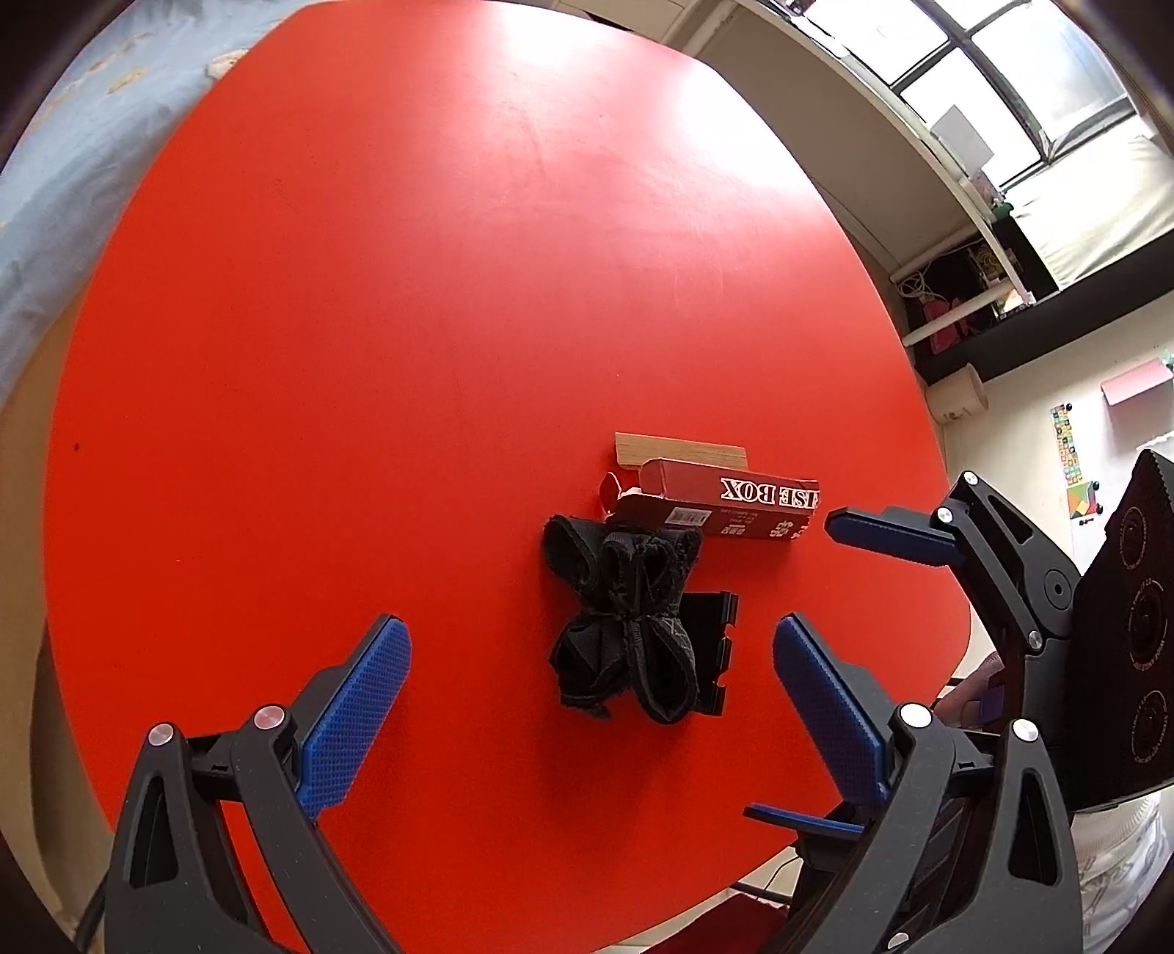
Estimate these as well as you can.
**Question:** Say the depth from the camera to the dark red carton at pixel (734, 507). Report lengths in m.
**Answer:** 0.156 meters.

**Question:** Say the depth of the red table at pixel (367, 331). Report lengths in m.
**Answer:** 0.134 meters.

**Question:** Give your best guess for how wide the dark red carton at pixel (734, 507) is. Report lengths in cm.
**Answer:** 2.5 centimeters.

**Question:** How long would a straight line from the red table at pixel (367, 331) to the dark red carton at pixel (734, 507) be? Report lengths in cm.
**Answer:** 14.3 centimeters.

